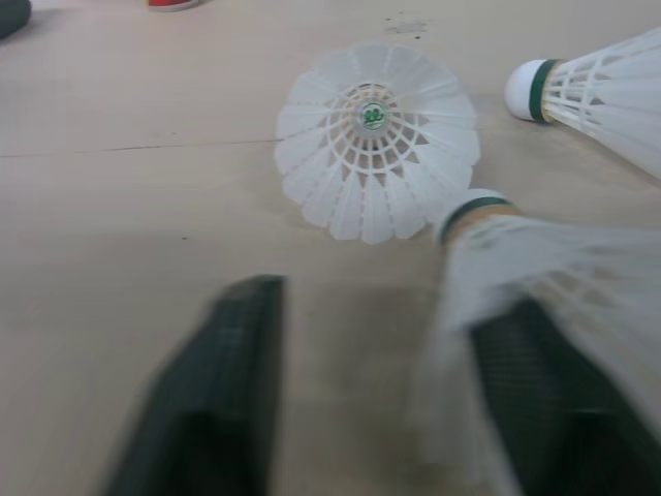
Need to know the nearer one: the point at (355, 150) or the point at (380, 363).
A: the point at (380, 363)
B: the point at (355, 150)
A

Depth of the point at (378, 84) from the viewer?
A: 3 inches
B: 6 inches
C: 4 inches
D: 9 inches
B

Find the depth of the point at (406, 57).
A: 6 inches
B: 4 inches
A

depth of the point at (450, 196)
A: 6 inches
B: 3 inches
C: 12 inches
A

Let me know the depth of the point at (238, 208).
A: 7 inches
B: 5 inches
A

